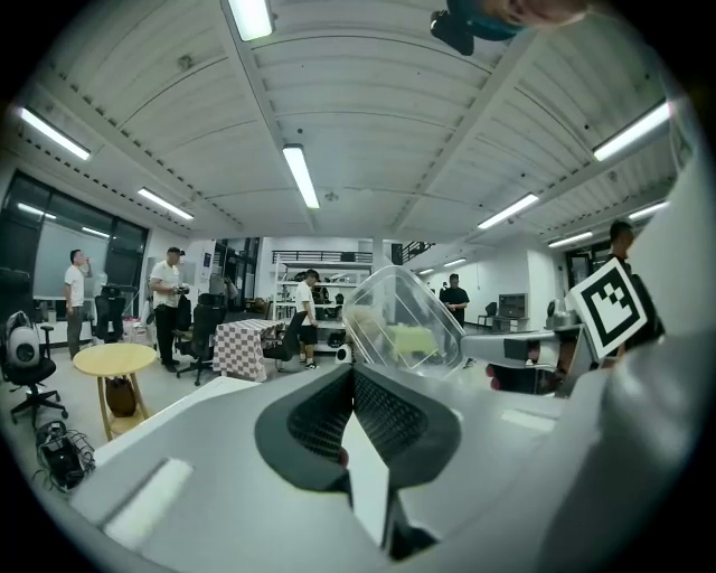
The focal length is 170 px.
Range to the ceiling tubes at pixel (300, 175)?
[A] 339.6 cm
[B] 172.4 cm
[B] 172.4 cm
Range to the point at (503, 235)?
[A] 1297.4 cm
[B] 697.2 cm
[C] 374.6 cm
[C] 374.6 cm
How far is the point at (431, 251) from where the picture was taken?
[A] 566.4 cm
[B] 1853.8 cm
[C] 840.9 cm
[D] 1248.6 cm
[A] 566.4 cm
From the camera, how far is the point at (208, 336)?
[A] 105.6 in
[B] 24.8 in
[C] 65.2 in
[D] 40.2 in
[C] 65.2 in
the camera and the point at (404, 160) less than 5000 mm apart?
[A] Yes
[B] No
[A] Yes
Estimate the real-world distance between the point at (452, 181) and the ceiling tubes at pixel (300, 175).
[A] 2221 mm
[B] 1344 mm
[A] 2221 mm
